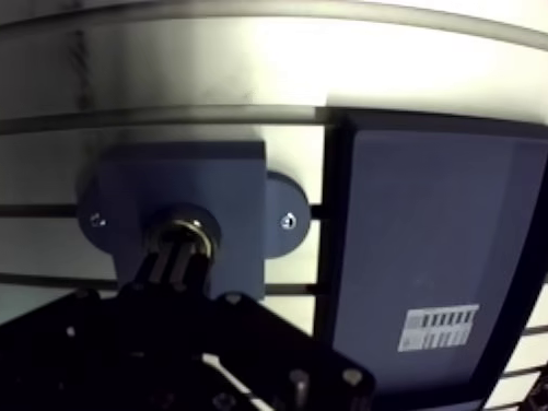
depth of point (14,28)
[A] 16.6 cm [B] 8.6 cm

[A]

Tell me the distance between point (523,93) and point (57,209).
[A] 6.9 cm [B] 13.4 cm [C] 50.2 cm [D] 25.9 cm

[D]

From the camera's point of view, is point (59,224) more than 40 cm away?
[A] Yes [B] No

[B]

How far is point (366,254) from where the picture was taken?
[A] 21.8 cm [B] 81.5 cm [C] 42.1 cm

[A]

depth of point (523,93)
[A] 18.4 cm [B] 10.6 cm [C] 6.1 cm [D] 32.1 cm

[A]

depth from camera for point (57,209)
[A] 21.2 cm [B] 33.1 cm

[A]

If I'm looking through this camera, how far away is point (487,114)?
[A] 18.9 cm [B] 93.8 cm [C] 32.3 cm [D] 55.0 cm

[A]

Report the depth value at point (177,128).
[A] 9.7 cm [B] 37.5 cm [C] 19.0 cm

[C]

